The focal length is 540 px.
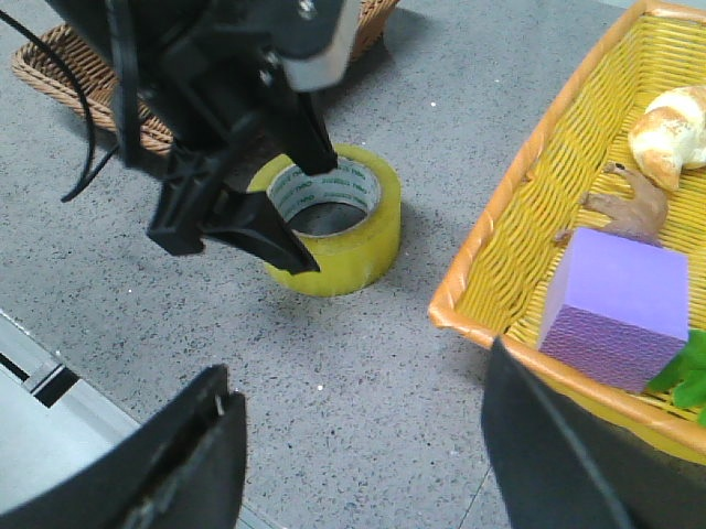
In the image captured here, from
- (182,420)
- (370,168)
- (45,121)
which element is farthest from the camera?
(45,121)

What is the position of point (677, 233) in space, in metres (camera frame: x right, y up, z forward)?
(0.237, 0.013, 0.395)

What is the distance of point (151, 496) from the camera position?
71 mm

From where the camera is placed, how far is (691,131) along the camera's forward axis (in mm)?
400

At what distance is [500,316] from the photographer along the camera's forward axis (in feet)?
1.09

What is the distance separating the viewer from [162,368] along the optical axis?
356 millimetres

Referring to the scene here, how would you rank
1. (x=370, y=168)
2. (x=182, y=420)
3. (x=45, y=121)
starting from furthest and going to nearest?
1. (x=45, y=121)
2. (x=370, y=168)
3. (x=182, y=420)

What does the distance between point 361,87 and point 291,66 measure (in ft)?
1.14

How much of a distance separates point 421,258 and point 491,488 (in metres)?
0.16

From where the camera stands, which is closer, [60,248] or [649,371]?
[649,371]

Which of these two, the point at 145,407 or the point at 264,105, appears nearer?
the point at 264,105

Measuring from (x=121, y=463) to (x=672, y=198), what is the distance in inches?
17.44

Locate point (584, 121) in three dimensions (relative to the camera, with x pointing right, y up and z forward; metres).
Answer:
(0.182, 0.101, 0.423)

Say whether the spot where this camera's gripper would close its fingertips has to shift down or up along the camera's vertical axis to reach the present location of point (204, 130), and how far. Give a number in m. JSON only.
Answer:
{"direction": "up", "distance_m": 0.089}

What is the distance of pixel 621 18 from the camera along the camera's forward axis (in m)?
0.46

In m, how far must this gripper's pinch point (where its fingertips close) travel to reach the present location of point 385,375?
0.23

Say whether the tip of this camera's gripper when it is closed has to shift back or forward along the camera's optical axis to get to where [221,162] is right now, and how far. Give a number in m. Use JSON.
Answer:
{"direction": "forward", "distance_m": 0.137}

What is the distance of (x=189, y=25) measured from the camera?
0.22m

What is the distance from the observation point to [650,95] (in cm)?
48.4

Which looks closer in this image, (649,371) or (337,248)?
(649,371)

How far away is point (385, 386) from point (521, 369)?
246 millimetres

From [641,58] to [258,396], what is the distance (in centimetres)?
42.7

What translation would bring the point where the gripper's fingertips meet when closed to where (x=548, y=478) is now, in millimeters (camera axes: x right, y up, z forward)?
(27, -2, -35)

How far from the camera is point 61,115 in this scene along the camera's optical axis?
541mm

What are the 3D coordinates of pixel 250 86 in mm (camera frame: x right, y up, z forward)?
(-45, 75, 247)

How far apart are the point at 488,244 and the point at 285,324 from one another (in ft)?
0.48

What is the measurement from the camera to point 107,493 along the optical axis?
6.9cm
